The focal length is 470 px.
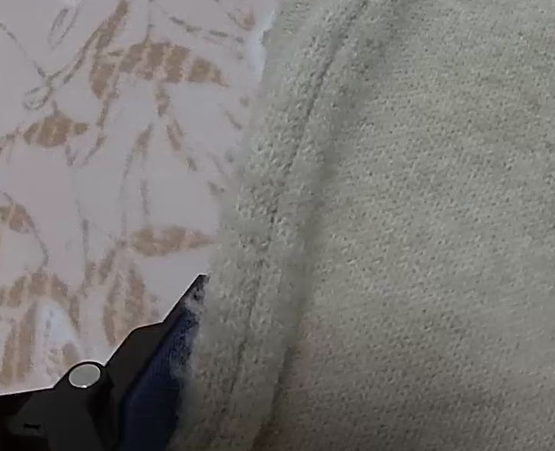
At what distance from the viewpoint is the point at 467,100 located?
0.11 meters

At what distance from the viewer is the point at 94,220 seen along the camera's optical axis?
0.17 m

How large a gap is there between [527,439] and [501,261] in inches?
1.80

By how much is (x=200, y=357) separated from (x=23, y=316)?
105 mm

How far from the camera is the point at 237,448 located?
0.347ft

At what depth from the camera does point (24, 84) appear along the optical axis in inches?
7.59

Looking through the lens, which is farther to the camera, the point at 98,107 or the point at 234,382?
the point at 98,107

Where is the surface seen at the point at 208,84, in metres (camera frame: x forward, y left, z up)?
(0.167, 0.027, 0.051)

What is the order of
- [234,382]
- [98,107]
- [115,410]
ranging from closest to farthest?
[115,410]
[234,382]
[98,107]

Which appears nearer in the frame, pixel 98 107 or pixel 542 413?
pixel 542 413

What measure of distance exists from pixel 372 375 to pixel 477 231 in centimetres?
4.3

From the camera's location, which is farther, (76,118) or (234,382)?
(76,118)

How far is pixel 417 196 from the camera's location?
0.361 ft

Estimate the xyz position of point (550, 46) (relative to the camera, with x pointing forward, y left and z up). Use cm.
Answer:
(10.6, -7.4, 4.9)

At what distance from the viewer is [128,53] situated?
18.0 centimetres

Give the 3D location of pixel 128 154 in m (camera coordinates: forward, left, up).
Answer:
(0.167, 0.056, 0.024)

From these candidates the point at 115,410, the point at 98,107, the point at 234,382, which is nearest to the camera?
the point at 115,410

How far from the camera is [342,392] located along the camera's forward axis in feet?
0.35

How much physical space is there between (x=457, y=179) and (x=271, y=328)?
57 millimetres

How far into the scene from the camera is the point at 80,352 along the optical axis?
0.517 ft

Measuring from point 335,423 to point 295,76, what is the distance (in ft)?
0.28

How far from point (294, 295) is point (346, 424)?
0.110 ft

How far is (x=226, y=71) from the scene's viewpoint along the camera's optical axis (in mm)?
167
